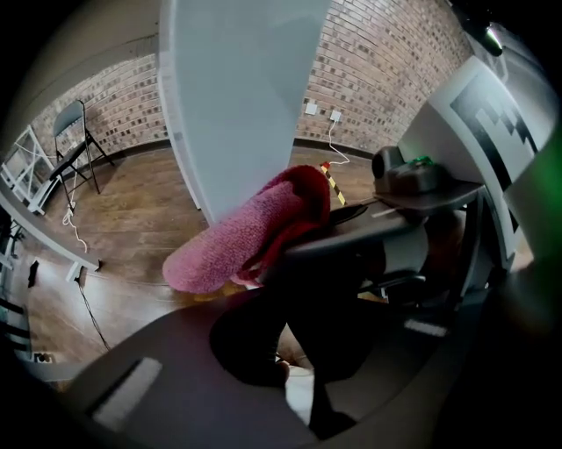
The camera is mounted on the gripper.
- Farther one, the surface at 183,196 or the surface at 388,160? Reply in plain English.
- The surface at 183,196, I'd say.
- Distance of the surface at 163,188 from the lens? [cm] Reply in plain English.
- The surface at 163,188 sits about 67.9 centimeters away.
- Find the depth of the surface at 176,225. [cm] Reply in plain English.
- 56.9 centimeters, roughly.
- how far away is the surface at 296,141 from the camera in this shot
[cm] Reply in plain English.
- Depth: 118.4 centimeters.
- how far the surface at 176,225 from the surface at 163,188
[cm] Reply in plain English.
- My estimate is 34.9 centimeters.
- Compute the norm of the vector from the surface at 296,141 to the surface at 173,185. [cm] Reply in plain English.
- Best guess: 110.5 centimeters.
